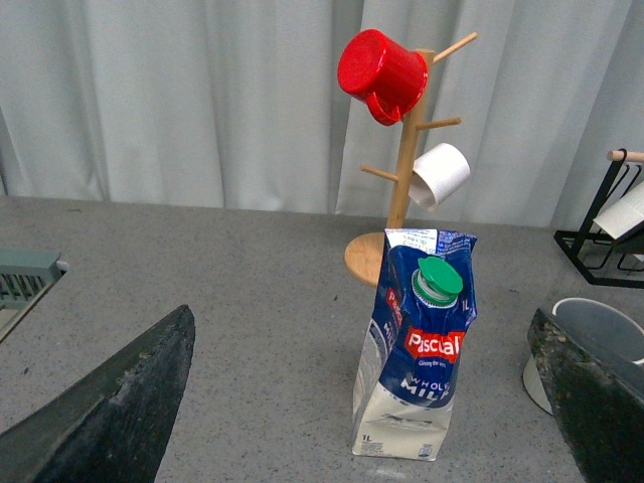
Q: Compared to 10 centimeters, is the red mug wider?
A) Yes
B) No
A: B
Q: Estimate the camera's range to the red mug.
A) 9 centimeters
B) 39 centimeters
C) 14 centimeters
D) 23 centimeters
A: B
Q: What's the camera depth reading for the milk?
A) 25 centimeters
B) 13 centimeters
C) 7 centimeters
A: A
